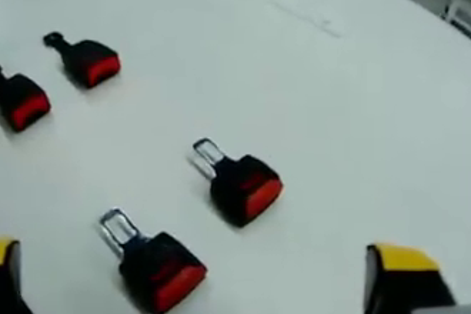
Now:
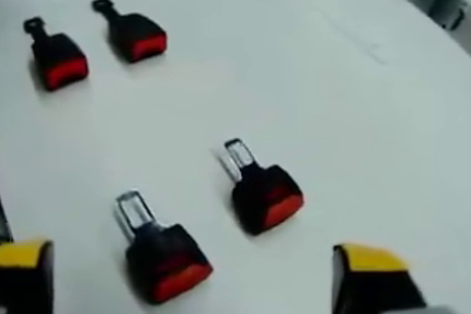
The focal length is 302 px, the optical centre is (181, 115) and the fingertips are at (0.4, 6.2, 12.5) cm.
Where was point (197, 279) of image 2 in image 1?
[194, 281]
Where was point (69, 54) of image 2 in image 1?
[29, 93]
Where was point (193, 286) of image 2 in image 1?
[191, 289]
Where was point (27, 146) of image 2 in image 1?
[6, 188]
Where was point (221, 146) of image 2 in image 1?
[191, 148]
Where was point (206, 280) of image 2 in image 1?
[203, 281]
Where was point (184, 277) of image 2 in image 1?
[181, 282]
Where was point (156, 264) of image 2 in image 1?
[151, 275]
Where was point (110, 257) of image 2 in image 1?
[106, 277]
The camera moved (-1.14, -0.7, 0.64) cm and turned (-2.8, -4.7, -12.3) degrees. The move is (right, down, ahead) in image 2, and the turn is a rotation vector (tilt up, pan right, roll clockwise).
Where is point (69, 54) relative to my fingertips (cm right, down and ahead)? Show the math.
Same point in image 1: (29, 93)
Lens distortion: too large to triangulate
Estimated depth ≈ 29.0 cm
Right of the camera ≈ -11.5 cm
Down from the camera ≈ -6.2 cm
Offset = (right, down, depth) - fingertips = (-11.5, -6.2, 29.0) - (0.4, 6.2, 12.5) = (-11.9, -12.4, 16.5) cm
If I closed now, would that point be between the fingertips? no
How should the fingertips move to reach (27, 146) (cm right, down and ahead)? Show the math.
Same point in image 1: (6, 188)
Lens distortion: too large to triangulate
Estimated depth ≈ 25.3 cm
Right of the camera ≈ -14.3 cm
Down from the camera ≈ 2.8 cm
Offset = (right, down, depth) - fingertips = (-14.3, 2.8, 25.3) - (0.4, 6.2, 12.5) = (-14.7, -3.4, 12.8) cm
If I closed now, would that point be between the fingertips? no
